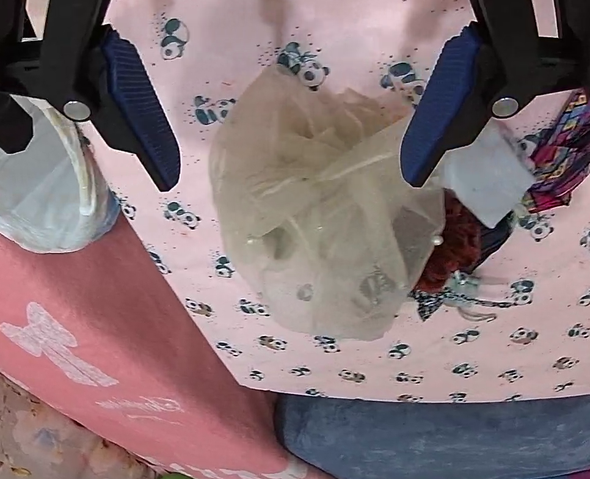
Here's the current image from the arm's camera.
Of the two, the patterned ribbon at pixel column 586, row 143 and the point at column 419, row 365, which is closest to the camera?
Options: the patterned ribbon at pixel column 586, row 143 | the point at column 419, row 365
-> the patterned ribbon at pixel column 586, row 143
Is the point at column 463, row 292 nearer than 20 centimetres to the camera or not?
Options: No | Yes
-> No
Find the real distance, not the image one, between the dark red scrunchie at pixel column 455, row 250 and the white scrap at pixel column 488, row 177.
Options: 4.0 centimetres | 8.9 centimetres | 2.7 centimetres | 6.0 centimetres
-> 6.0 centimetres
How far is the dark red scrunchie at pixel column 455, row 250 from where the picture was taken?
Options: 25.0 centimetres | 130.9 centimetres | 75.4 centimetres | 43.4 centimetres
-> 25.0 centimetres
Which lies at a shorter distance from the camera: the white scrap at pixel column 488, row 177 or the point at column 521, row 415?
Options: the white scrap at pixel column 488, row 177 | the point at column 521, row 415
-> the white scrap at pixel column 488, row 177
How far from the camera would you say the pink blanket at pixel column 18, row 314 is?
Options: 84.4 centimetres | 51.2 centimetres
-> 51.2 centimetres
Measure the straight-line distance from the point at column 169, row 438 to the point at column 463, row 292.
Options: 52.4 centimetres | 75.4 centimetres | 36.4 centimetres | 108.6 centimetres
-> 75.4 centimetres
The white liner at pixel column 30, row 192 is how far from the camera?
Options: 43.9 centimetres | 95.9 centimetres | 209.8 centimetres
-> 43.9 centimetres
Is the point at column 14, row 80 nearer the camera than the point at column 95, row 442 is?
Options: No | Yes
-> Yes
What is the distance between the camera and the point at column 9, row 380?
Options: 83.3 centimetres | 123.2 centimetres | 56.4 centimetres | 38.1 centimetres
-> 83.3 centimetres
